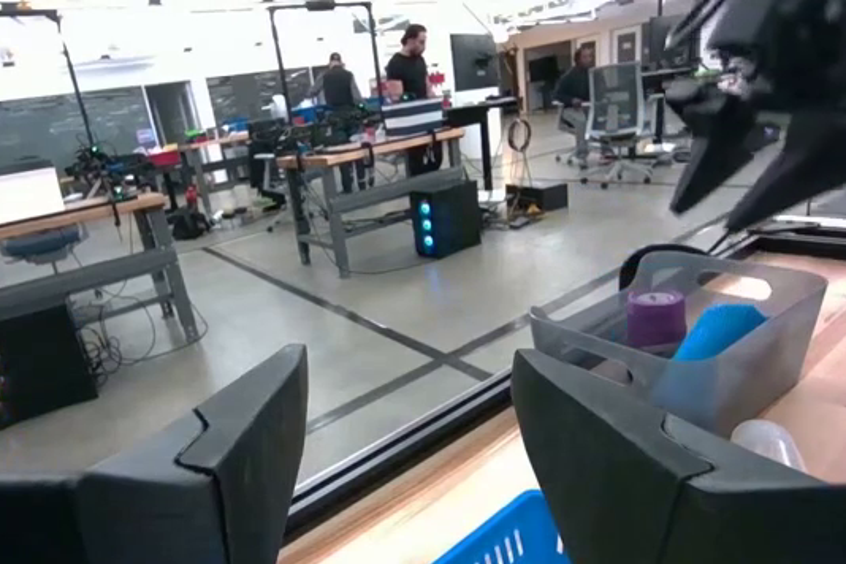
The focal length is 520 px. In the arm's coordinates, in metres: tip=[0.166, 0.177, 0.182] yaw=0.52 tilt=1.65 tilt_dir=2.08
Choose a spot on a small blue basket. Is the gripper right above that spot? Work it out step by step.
Small blue basket: pixel (514, 544)
Where the gripper would land: below the image
Offset right in the image ≈ 0.042 m
Offset up in the image ≈ 0.102 m
Image right, in the arm's axes = (cos(yaw), sin(yaw)) = (cos(0.52), sin(0.52)) = (0.868, 0.497)
Image up, in the arm's axes = (-sin(yaw), cos(yaw)) = (-0.497, 0.868)
Move = offset right × image right + offset up × image up = 0.042 × (0.868, 0.497) + 0.102 × (-0.497, 0.868) = (-0.014, 0.109) m
Target = tip + move = (0.166, 0.177) + (-0.014, 0.109) = (0.152, 0.286) m
Length of the move = √((-0.014)² + 0.109²) = 0.110 m
Lined up (within 0.02 m)? 0.110 ≥ 0.02, so no
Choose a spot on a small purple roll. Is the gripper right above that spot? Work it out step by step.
Small purple roll: pixel (658, 327)
Where the gripper would land: below the image
Offset right in the image ≈ 0.223 m
Offset up in the image ≈ 0.313 m
Image right, in the arm's axes = (cos(yaw), sin(yaw)) = (cos(0.52), sin(0.52)) = (0.868, 0.497)
Image up, in the arm's axes = (-sin(yaw), cos(yaw)) = (-0.497, 0.868)
Move = offset right × image right + offset up × image up = 0.223 × (0.868, 0.497) + 0.313 × (-0.497, 0.868) = (0.038, 0.383) m
Target = tip + move = (0.166, 0.177) + (0.038, 0.383) = (0.204, 0.560) m
Length of the move = √(0.038² + 0.383²) = 0.385 m
Lined up (within 0.02 m)? 0.385 ≥ 0.02, so no
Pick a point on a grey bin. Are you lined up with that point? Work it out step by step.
Grey bin: pixel (715, 390)
Where the gripper would land: below the image
Offset right in the image ≈ 0.187 m
Offset up in the image ≈ 0.182 m
Image right, in the arm's axes = (cos(yaw), sin(yaw)) = (cos(0.52), sin(0.52)) = (0.868, 0.497)
Image up, in the arm's axes = (-sin(yaw), cos(yaw)) = (-0.497, 0.868)
Move = offset right × image right + offset up × image up = 0.187 × (0.868, 0.497) + 0.182 × (-0.497, 0.868) = (0.072, 0.251) m
Target = tip + move = (0.166, 0.177) + (0.072, 0.251) = (0.238, 0.428) m
Length of the move = √(0.072² + 0.251²) = 0.261 m
Lined up (within 0.02 m)? 0.261 ≥ 0.02, so no
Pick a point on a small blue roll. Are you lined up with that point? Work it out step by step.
Small blue roll: pixel (729, 322)
Where the gripper would land: below the image
Offset right in the image ≈ 0.232 m
Offset up in the image ≈ 0.238 m
Image right, in the arm's axes = (cos(yaw), sin(yaw)) = (cos(0.52), sin(0.52)) = (0.868, 0.497)
Image up, in the arm's axes = (-sin(yaw), cos(yaw)) = (-0.497, 0.868)
Move = offset right × image right + offset up × image up = 0.232 × (0.868, 0.497) + 0.238 × (-0.497, 0.868) = (0.083, 0.322) m
Target = tip + move = (0.166, 0.177) + (0.083, 0.322) = (0.249, 0.499) m
Length of the move = √(0.083² + 0.322²) = 0.333 m
Lined up (within 0.02 m)? 0.333 ≥ 0.02, so no
